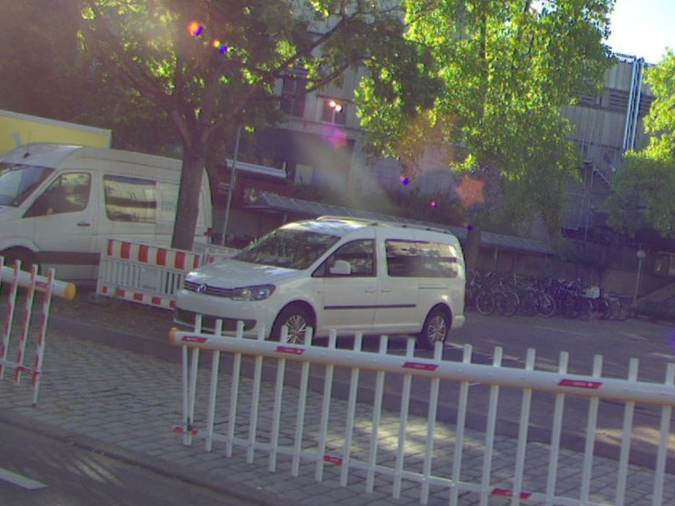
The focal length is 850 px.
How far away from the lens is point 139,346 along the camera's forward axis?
1159 cm

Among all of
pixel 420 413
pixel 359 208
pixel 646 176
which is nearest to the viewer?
pixel 420 413

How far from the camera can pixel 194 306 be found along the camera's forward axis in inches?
450

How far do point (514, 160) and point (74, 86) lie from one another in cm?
1429

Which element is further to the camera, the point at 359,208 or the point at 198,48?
the point at 359,208

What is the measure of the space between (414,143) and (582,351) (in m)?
11.7

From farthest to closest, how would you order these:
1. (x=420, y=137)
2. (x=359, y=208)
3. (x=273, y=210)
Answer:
(x=359, y=208)
(x=273, y=210)
(x=420, y=137)

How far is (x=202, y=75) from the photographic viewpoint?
1608 cm

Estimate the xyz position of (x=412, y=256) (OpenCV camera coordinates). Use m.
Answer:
(1.14, 0.05, 12.97)

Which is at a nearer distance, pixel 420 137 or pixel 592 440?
pixel 592 440

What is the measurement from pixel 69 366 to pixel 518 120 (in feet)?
65.1

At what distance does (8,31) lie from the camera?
26240mm

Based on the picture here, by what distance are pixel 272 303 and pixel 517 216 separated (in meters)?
17.3

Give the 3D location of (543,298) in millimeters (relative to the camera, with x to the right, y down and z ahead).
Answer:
(6172, 1326, 25082)

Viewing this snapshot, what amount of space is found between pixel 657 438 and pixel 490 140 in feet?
60.8

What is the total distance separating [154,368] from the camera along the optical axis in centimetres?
1024

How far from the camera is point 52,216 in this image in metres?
15.6

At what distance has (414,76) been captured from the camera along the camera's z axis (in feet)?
47.2

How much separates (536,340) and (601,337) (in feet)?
11.4

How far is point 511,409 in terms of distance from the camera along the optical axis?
29.6 ft

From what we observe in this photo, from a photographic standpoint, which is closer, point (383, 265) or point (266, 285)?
point (266, 285)

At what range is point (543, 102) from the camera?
27216 millimetres

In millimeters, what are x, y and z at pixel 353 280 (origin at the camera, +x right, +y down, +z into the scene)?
(259, 376, 12105)
